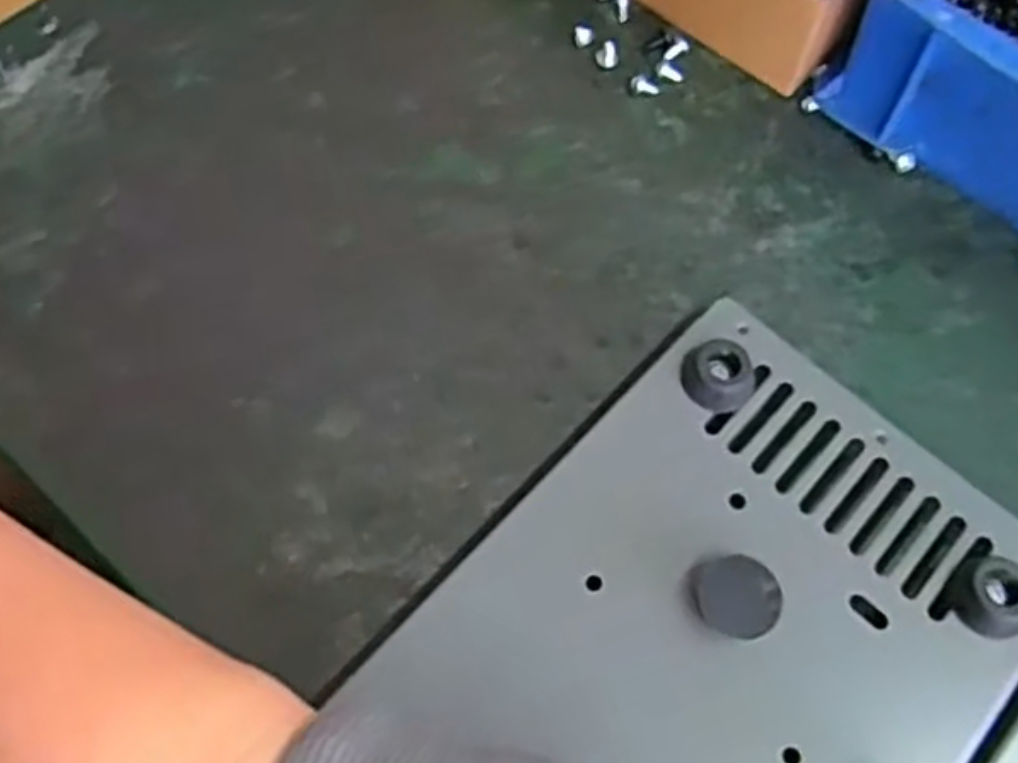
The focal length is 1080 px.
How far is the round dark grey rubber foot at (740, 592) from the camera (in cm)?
33.6
